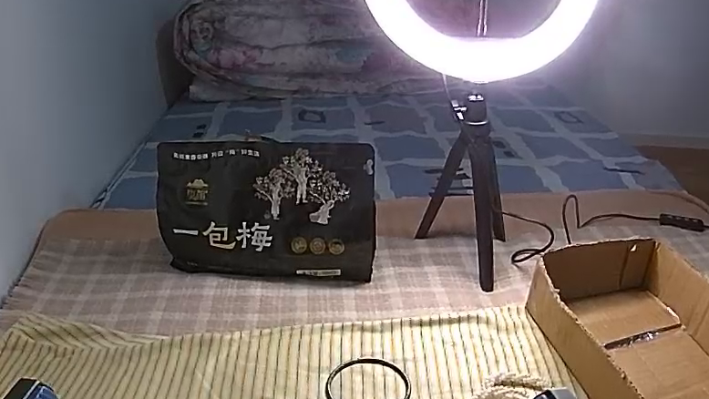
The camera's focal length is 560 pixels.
the black printed bag seen at (x=241, y=207) broader than 300 millimetres
Write 1 for yes and 0 for no.
0
